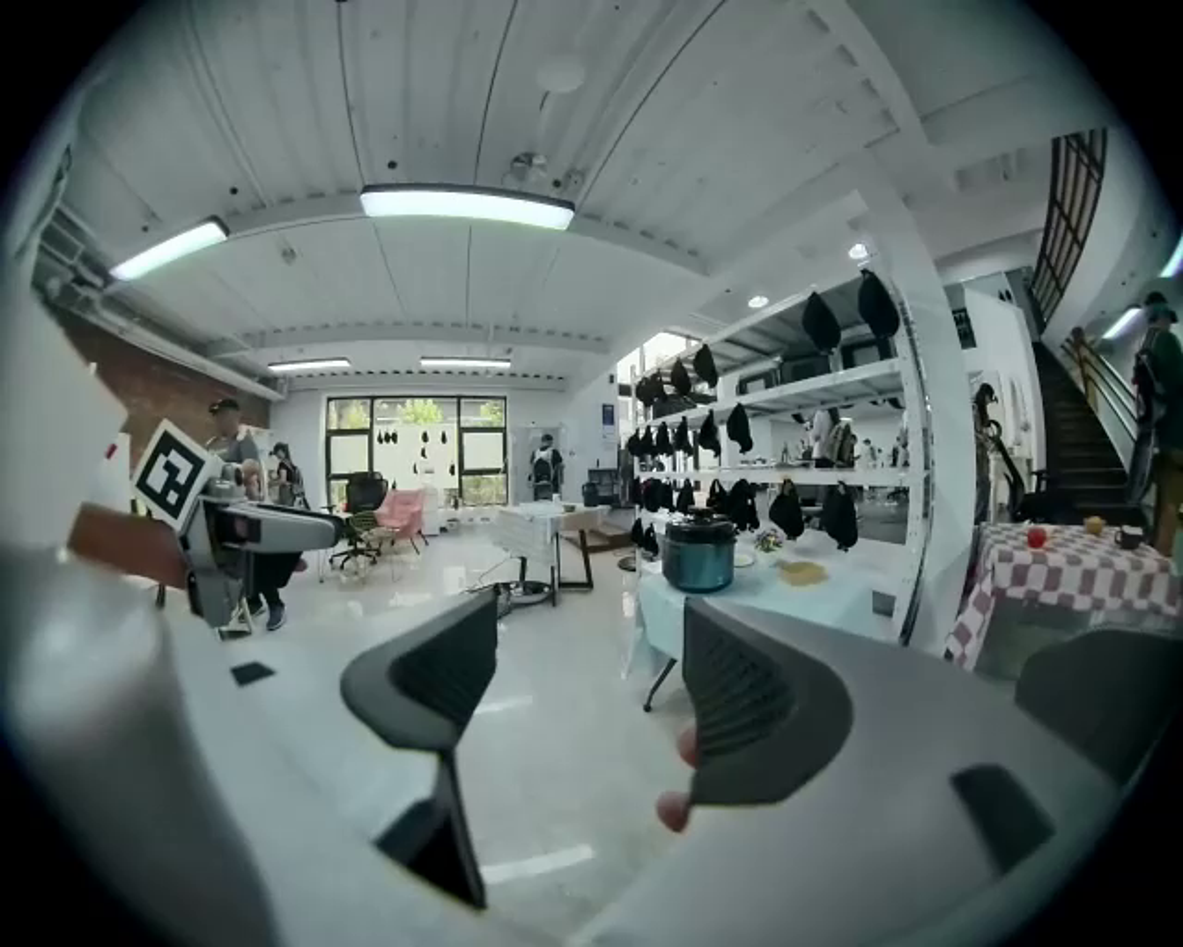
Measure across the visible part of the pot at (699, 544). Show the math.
Real span ≈ 23.4 cm
Edge pixels: (664, 548), (733, 552)
Apparent span = √((733 - 664)² + (552 - 548)²) = 69 px
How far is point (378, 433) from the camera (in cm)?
449.3
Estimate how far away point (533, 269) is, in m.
2.21
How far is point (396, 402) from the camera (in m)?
4.59
